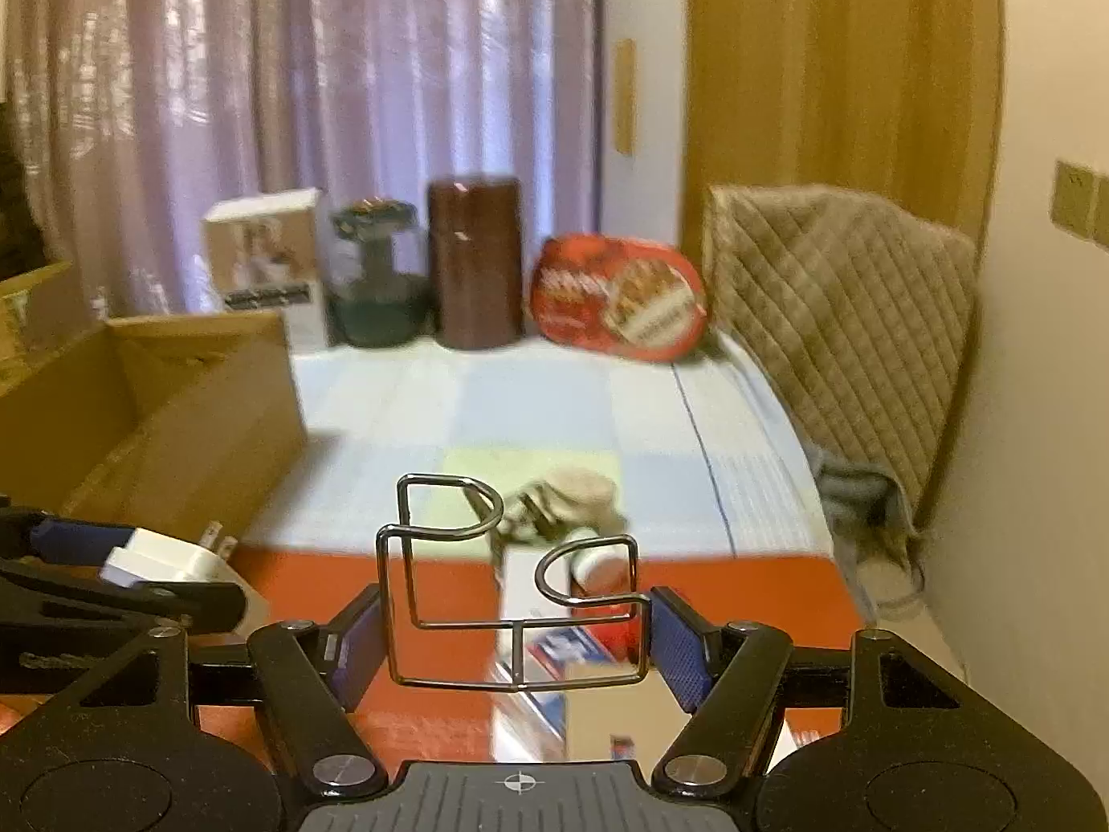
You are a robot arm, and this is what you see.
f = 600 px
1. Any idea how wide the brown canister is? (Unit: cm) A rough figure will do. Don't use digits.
ten centimetres
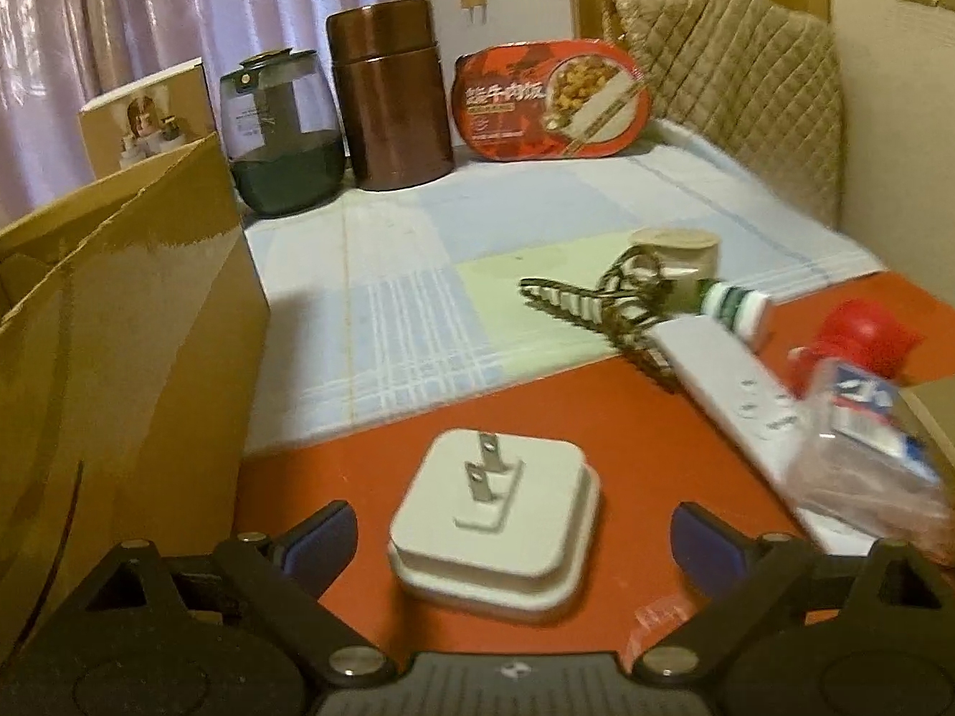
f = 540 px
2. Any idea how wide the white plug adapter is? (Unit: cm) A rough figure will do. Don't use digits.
six centimetres
